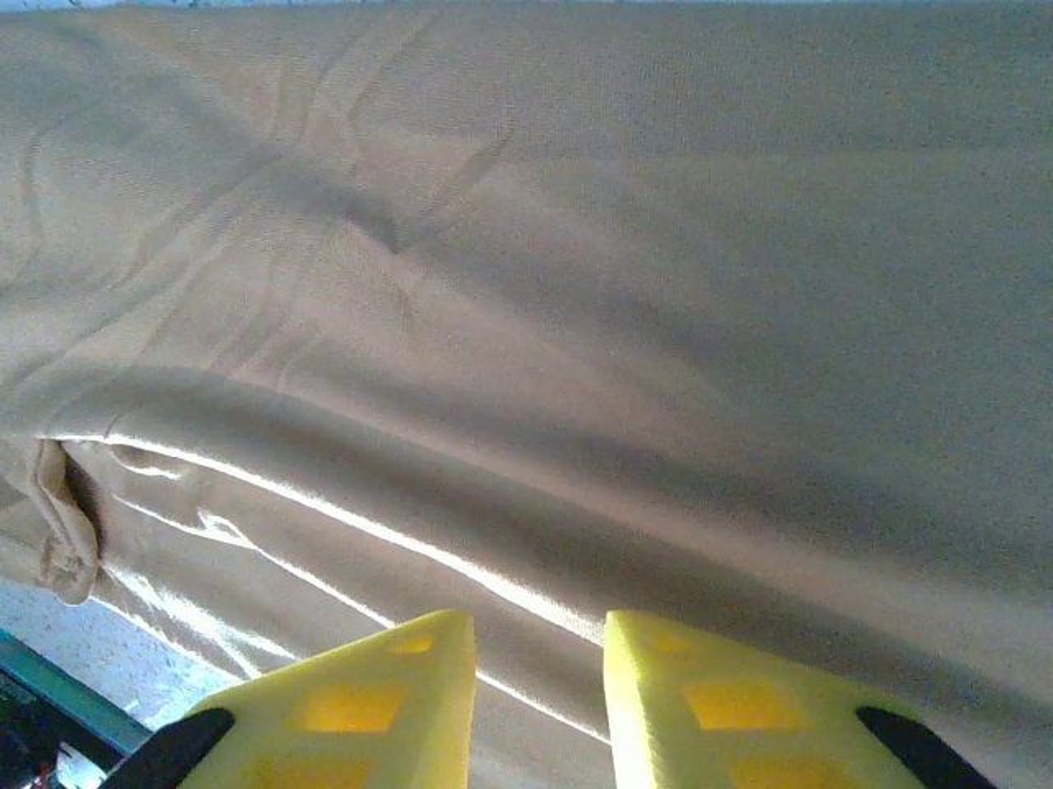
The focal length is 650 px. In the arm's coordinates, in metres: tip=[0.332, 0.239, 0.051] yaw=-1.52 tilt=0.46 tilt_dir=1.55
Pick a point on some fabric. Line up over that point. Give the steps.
Fabric: at (538, 319)
Spot straight below the gripper: (627, 504)
Gap right in the image ~ -0.018 m
Gap up in the image ~ 0.035 m
Image right, in the arm's axes = (cos(yaw), sin(yaw)) = (cos(-1.52), sin(-1.52)) = (0.051, -0.999)
Image up, in the arm's axes = (-sin(yaw), cos(yaw)) = (0.999, 0.051)
Move = gap right * image right + gap up * image up = -0.018 * (0.051, -0.999) + 0.035 * (0.999, 0.051) = (0.034, 0.020) m
New position = tip + move = (0.332, 0.239) + (0.034, 0.020) = (0.366, 0.259) m
Length of the move = sqrt(0.034**2 + 0.020**2) = 0.039 m
Lined up before the move (within 0.02 m)? 0.039 >= 0.02, so no
